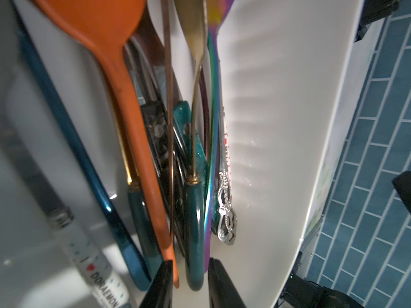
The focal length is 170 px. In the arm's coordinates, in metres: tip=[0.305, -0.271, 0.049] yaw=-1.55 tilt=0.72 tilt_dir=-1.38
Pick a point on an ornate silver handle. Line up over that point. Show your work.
Ornate silver handle: at (226, 213)
Spot straight below the gripper: (182, 251)
Gap right in the picture ≈ 0.050 m
Gap up in the picture ≈ -0.003 m
Picture right, in the arm's axes = (cos(yaw), sin(yaw)) = (cos(-1.55), sin(-1.55)) = (0.021, -1.000)
Picture up, in the arm's axes = (-sin(yaw), cos(yaw)) = (1.000, 0.021)
Move = gap right · picture right + gap up · picture up = 0.050 · (0.021, -1.000) + (-0.003) · (1.000, 0.021) = (-0.002, -0.050) m
Target = tip + move = (0.305, -0.271) + (-0.002, -0.050) = (0.303, -0.321) m
Distance to move = √((-0.002)² + (-0.050)²) = 0.050 m
Already lined up (within 0.02 m)? 0.050 ≥ 0.02, so no
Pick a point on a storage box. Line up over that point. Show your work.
Storage box: at (283, 133)
Spot straight below the gripper: (182, 251)
Gap right in the picture ≈ 0.070 m
Gap up in the picture ≈ 0.059 m
Picture right, in the arm's axes = (cos(yaw), sin(yaw)) = (cos(-1.55), sin(-1.55)) = (0.021, -1.000)
Picture up, in the arm's axes = (-sin(yaw), cos(yaw)) = (1.000, 0.021)
Move = gap right · picture right + gap up · picture up = 0.070 · (0.021, -1.000) + 0.059 · (1.000, 0.021) = (0.060, -0.069) m
Target = tip + move = (0.305, -0.271) + (0.060, -0.069) = (0.365, -0.340) m
Distance to move = √(0.060² + (-0.069)²) = 0.091 m
Already lined up (within 0.02 m)? 0.091 ≥ 0.02, so no
